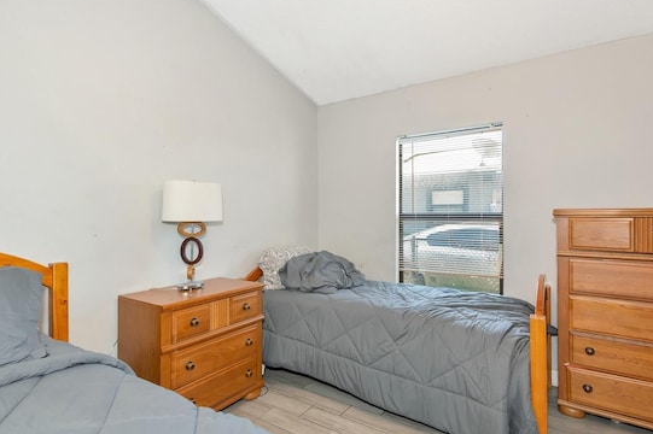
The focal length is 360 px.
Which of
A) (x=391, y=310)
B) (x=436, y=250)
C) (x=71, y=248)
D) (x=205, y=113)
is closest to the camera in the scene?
(x=71, y=248)

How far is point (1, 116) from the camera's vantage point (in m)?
1.57

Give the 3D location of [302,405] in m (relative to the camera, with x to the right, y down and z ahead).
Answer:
(-0.16, 1.19, 2.20)

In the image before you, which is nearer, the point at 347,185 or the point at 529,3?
the point at 529,3

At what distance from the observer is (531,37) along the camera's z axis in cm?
256

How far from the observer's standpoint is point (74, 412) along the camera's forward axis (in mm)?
894

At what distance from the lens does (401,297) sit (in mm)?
2528

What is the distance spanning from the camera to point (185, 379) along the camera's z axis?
1.83 meters

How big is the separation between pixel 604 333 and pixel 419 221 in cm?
154

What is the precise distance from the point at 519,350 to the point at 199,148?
2.30m

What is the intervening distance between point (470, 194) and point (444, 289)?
833 millimetres

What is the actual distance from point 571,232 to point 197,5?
2.85 m

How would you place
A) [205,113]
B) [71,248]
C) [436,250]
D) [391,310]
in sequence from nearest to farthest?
[71,248], [391,310], [205,113], [436,250]

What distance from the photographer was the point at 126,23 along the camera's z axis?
2.10 meters

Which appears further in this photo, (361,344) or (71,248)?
(361,344)

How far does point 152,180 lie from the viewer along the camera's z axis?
7.25ft

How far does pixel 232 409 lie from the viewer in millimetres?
2130

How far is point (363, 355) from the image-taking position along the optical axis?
7.19ft

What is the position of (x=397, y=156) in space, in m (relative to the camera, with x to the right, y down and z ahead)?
(0.65, -0.56, 3.35)

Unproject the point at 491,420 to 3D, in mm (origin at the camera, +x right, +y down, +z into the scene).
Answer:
(787, 974, 1714)

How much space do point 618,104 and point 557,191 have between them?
64 centimetres

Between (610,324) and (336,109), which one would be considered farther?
(336,109)

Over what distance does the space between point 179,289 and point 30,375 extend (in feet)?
3.52
